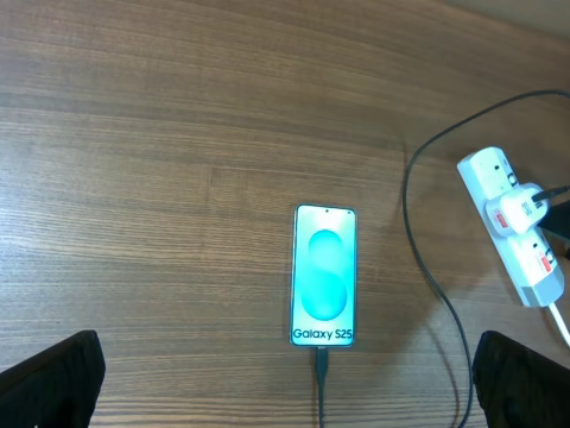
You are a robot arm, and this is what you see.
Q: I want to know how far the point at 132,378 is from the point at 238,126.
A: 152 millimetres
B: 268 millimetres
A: B
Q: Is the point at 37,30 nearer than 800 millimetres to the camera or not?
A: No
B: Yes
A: B
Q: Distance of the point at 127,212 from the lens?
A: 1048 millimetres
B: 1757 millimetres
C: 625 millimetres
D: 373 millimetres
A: D
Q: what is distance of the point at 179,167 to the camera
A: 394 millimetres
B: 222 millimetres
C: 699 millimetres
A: A
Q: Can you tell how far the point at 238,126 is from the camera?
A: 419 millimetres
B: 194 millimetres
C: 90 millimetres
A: A
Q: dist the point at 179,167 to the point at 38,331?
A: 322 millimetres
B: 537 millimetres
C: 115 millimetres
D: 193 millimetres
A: D
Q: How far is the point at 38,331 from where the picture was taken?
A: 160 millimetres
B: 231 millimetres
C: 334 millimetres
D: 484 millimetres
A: C
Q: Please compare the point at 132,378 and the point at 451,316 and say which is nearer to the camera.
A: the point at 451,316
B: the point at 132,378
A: B
